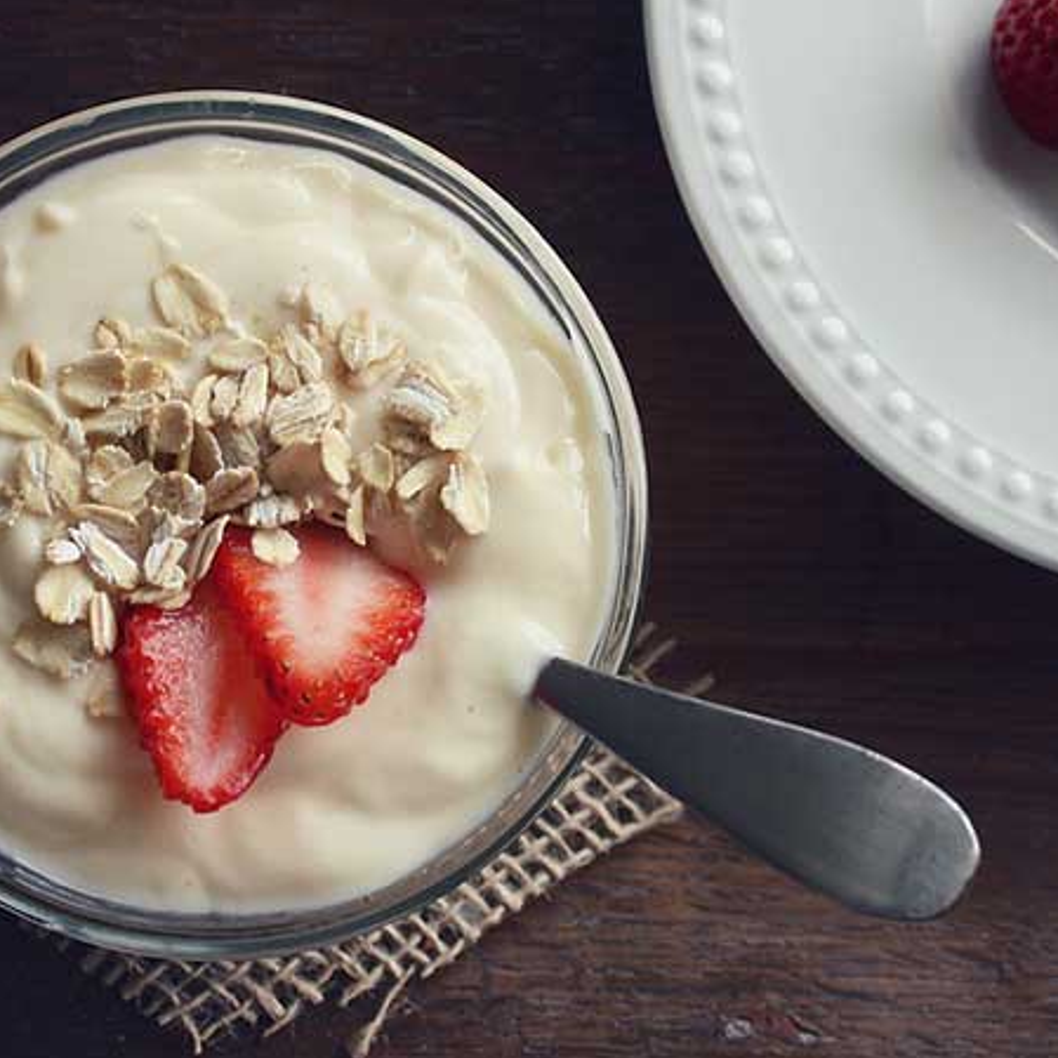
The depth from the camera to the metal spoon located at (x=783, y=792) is 38.1 cm.
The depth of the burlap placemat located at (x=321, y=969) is 45.7 cm.
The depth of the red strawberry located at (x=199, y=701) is 40.0 cm.
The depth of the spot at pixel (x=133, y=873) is 41.1 cm.
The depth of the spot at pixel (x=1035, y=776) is 46.9 cm.
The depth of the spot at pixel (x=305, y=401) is 40.1 cm.
